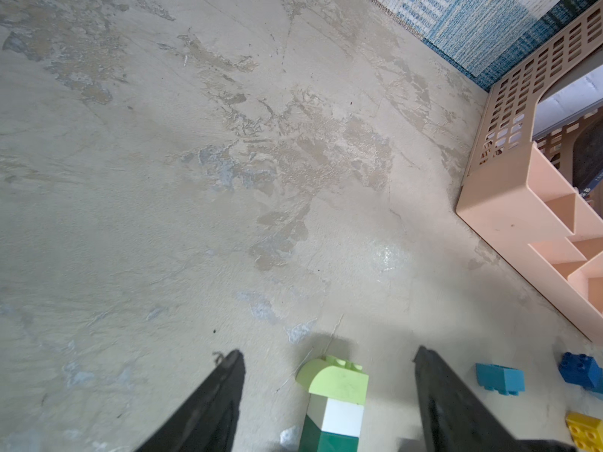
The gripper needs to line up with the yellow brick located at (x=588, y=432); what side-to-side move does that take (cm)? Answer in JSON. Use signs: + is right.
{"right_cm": 29.9}

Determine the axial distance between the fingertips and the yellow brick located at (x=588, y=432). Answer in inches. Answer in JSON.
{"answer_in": 3.9}

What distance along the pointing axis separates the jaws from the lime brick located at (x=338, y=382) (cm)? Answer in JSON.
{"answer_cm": 5.3}

